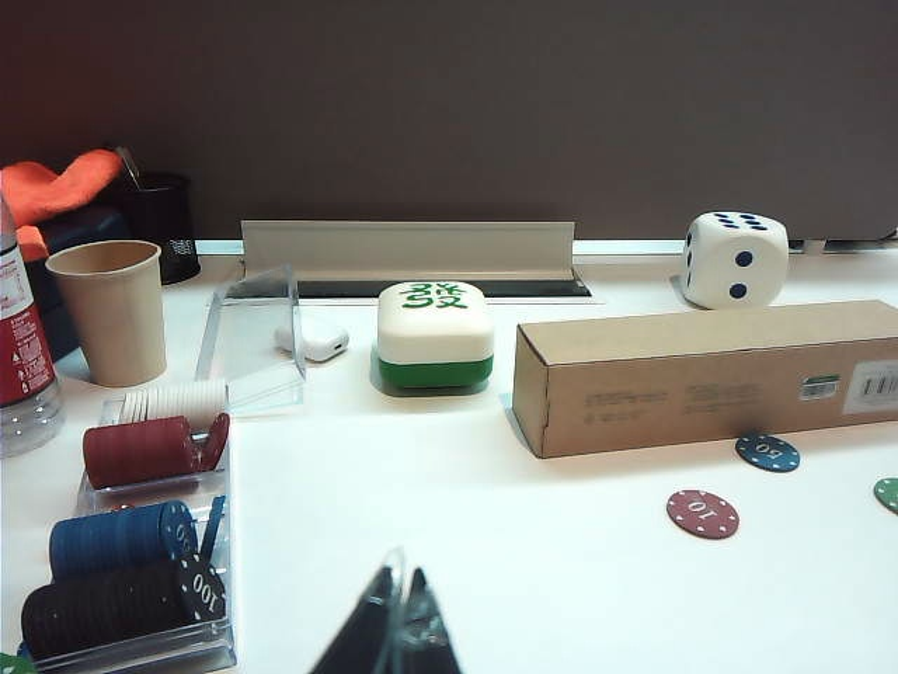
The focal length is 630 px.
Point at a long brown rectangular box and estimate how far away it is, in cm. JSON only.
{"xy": [604, 385], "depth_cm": 39.3}
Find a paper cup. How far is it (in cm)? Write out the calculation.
Location: (107, 280)
Edges: (102, 242), (110, 385)
Span in pixels = √((110 − 102)² + (385 − 242)²) = 143 px
True span ≈ 10.8 cm
Depth = focal length × true span / span in pixels = 630 × 10.8 / 143 = 47.6 cm
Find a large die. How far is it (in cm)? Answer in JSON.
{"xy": [734, 263], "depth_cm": 60.5}
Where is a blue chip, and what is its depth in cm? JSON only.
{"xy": [768, 452], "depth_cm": 41.3}
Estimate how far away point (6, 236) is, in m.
0.371
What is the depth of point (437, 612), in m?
0.297
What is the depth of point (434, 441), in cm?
42.1
